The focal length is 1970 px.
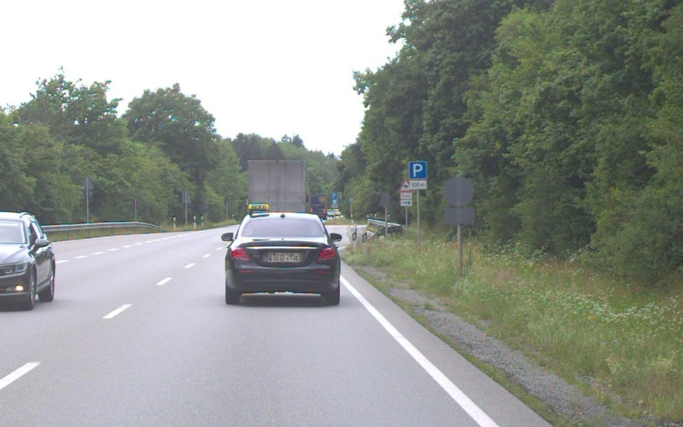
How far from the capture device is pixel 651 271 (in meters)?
39.0

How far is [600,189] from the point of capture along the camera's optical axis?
5453 cm

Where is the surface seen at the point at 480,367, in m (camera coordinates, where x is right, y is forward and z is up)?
(1.33, 18.98, -1.47)

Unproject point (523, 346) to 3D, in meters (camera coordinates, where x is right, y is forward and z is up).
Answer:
(2.10, 22.85, -1.53)

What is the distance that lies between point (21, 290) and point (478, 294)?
814 centimetres

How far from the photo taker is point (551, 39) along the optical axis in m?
59.8

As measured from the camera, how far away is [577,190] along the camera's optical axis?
188ft

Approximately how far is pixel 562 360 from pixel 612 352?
819mm

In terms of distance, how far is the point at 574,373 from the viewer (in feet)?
61.8

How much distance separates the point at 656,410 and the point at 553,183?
43.7 meters

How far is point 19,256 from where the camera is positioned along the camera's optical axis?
1178 inches

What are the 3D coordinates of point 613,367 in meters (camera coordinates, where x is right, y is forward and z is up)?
(2.62, 19.02, -1.48)

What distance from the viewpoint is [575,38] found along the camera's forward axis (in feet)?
191

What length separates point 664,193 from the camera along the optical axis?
3832 centimetres

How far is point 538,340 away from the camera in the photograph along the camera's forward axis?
23.4 meters
